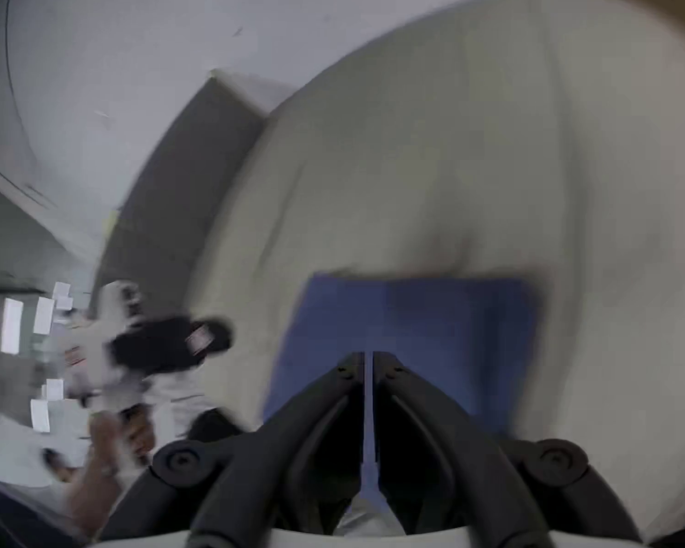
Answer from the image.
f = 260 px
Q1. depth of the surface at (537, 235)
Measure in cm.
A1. 18.0 centimetres.

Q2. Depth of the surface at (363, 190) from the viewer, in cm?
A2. I'd say 35.9 centimetres.

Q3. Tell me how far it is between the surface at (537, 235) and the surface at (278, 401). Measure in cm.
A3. The distance is about 36.1 centimetres.

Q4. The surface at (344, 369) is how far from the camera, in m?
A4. The depth is 0.100 metres.

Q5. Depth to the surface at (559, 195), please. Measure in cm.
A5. It's about 17.2 centimetres away.

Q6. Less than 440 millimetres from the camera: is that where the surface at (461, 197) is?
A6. Yep

